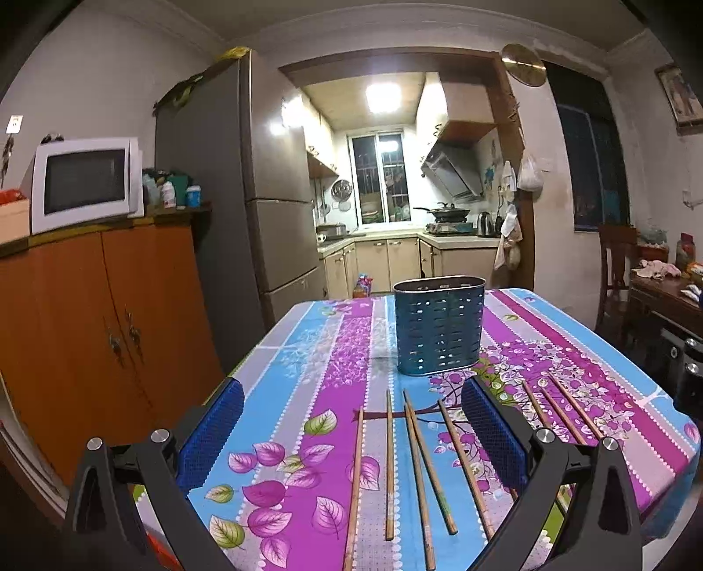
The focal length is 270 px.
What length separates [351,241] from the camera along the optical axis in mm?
3108

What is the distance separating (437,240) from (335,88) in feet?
5.79

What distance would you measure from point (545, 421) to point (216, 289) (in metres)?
1.12

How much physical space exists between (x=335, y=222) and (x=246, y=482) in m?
3.63

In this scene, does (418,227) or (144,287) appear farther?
(418,227)

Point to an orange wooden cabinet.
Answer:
[88,325]

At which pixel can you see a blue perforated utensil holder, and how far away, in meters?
[438,325], 0.392 meters

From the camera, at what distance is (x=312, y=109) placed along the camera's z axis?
7.511ft

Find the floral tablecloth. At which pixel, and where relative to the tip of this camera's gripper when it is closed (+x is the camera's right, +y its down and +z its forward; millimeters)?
[317, 352], offset (-68, 73, 412)

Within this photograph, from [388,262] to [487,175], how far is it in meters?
1.66

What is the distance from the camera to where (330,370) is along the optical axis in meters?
0.47

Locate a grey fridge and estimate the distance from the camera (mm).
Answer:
[246,189], 887 mm

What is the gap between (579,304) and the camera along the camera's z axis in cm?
140.4

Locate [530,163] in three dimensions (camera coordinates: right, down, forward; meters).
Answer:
(1.063, -0.801, 1.189)

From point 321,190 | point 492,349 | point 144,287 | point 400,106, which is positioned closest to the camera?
point 492,349

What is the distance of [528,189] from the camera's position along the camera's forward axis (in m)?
1.24

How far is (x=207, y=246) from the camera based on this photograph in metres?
0.98

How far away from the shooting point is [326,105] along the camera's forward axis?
2.39 meters

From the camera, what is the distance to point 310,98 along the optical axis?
2.16 metres

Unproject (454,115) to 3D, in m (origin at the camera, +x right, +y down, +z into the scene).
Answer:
(0.716, -1.269, 1.457)

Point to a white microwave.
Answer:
(86, 182)
